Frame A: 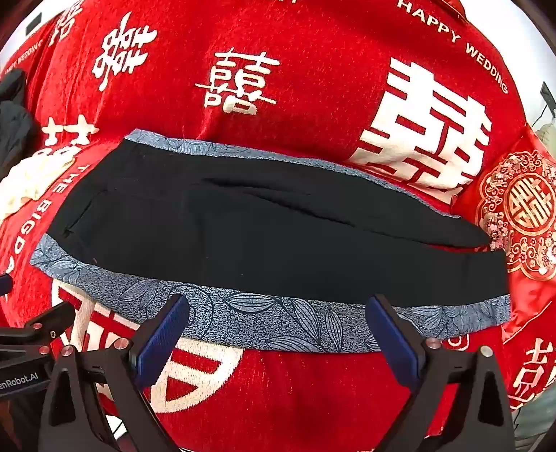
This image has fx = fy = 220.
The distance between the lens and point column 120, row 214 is 25.7cm.
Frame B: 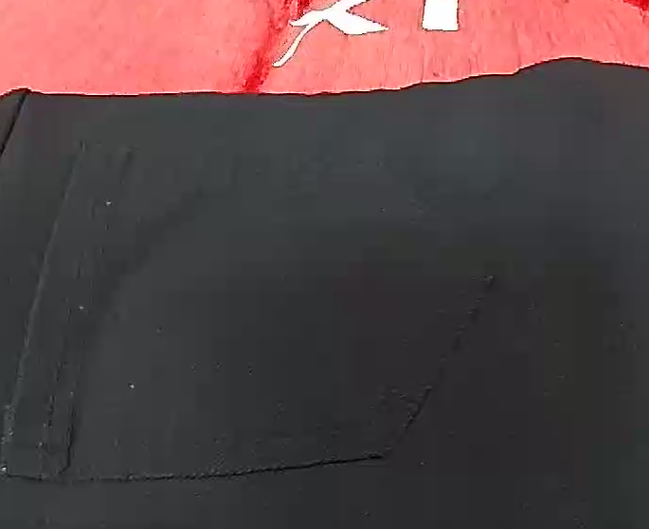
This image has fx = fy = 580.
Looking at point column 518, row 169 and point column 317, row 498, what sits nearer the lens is point column 317, row 498.
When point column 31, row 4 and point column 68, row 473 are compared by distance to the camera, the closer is point column 68, row 473.
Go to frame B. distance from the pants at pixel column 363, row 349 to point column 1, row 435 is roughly 8.5cm
